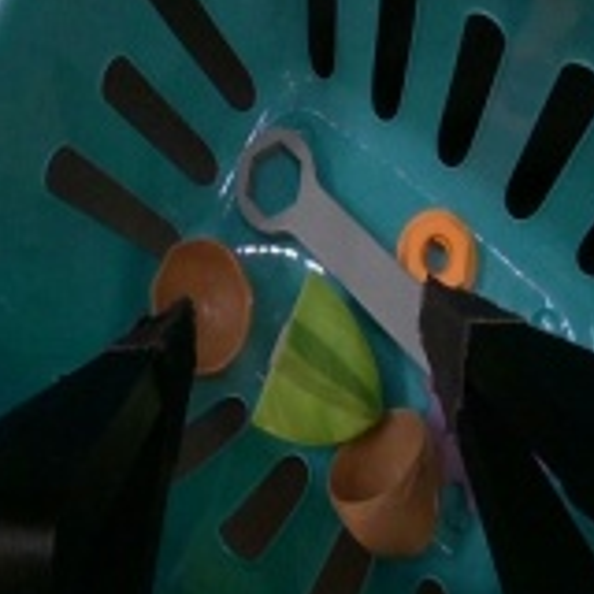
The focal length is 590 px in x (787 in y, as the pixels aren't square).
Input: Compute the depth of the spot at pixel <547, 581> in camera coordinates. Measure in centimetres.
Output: 10.7
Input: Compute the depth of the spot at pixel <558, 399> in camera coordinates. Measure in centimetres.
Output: 9.0
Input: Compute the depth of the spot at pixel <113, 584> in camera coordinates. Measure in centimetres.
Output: 10.6
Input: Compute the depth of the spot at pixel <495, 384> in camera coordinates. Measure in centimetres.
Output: 10.9
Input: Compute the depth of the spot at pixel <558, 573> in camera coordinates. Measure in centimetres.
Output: 10.7
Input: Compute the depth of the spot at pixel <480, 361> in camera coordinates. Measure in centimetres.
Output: 11.4
